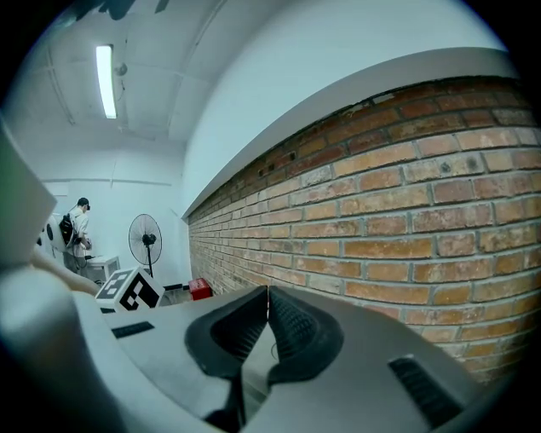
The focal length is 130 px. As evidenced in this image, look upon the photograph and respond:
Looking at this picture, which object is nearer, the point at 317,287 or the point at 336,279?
the point at 336,279

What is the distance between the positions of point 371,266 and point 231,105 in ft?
3.330

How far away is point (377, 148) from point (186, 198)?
6.422 feet

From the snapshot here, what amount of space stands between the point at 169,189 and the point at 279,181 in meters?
2.505

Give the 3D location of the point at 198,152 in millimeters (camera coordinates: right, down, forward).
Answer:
(-767, -677, 1188)

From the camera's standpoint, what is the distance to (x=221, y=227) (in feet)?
3.116

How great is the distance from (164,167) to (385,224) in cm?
308.4

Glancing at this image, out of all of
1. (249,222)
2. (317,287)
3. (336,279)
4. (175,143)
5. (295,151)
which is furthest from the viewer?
(175,143)

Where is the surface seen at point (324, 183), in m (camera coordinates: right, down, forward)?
(0.166, -0.102, 0.377)

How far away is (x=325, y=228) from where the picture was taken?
0.368 m

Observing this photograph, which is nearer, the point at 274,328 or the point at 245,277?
the point at 274,328

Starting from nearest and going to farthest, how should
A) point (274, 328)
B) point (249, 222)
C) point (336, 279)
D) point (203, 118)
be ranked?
point (274, 328), point (336, 279), point (249, 222), point (203, 118)

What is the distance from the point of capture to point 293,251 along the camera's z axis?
45.2cm

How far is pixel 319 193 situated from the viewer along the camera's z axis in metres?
0.388

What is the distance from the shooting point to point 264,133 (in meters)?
0.401

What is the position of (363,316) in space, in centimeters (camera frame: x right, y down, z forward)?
(5.4, 5.8, 5.3)

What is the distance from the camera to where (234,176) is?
810mm

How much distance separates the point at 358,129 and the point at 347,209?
24.1 cm

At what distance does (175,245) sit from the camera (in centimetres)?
201.7

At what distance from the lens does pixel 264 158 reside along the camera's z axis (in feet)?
1.951

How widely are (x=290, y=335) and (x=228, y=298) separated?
52 millimetres

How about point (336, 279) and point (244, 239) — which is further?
point (244, 239)

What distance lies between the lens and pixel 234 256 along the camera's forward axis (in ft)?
2.533
